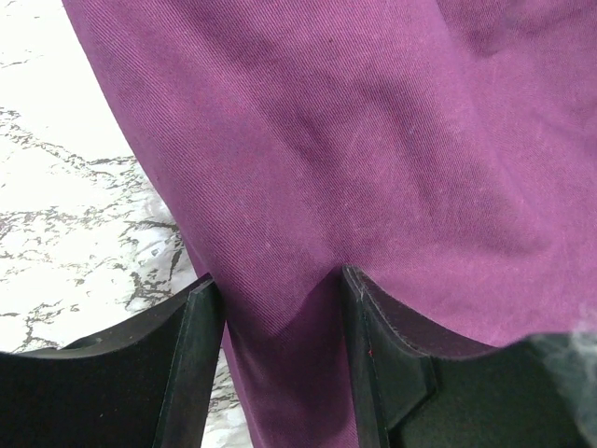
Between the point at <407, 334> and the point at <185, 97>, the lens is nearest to the point at <407, 334>.
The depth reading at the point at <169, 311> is 9 cm.
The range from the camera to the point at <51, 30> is 15 cm.
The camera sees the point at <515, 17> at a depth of 19 cm.
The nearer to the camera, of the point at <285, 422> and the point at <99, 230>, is the point at <285, 422>.
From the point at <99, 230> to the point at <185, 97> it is 8 cm.
